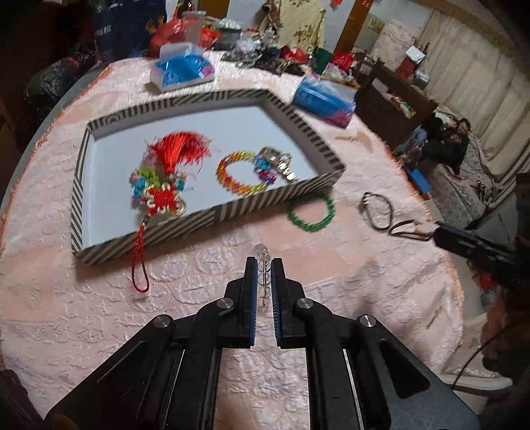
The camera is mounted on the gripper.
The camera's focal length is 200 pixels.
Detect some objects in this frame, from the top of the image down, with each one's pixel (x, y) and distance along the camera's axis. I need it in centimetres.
- red plastic bag: [296, 54]; 133.5 cm
- red plastic bag: [344, 61]; 229.7 cm
- blue tissue pack: [178, 71]; 32.7 cm
- blue tissue pack: [319, 97]; 36.1 cm
- red tassel knot ornament: [185, 148]; 24.8 cm
- orange bead bracelet: [224, 178]; 24.0 cm
- green bead bracelet: [316, 227]; 23.6 cm

